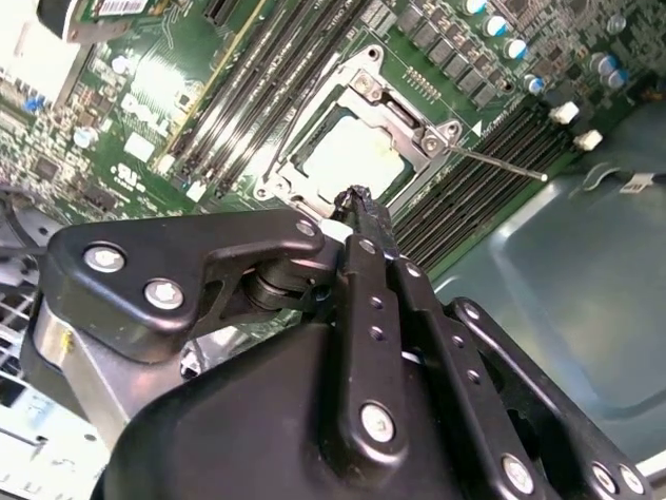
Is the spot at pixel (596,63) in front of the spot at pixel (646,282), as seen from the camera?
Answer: No.
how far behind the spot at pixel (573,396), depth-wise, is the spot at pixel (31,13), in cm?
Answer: 3.1
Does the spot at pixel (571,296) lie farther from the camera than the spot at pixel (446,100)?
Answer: No.
